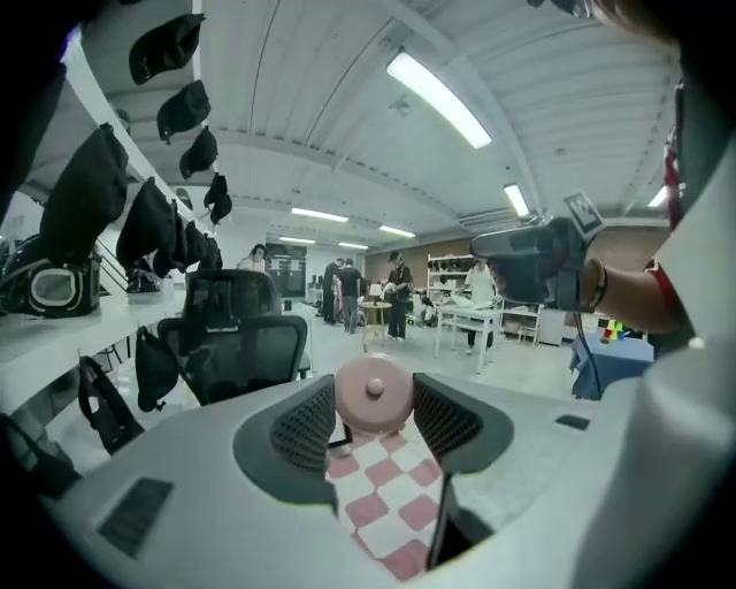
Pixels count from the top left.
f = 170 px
Please tell me the depth of point <428, 331> as seen from the camera. Use a full sentence. -> From where the picture was taken, point <428, 331> is about 12.3ft away.
Depth estimate for the tape measure at <374, 394>, please. Use a full sentence. -> Judging by eye, the tape measure at <374, 394> is 0.3ft from the camera.
Where along the depth axis is point <373, 144>, counting from the camera? Use a full sentence. -> The distance between the lens and point <373, 144> is 6.0ft.
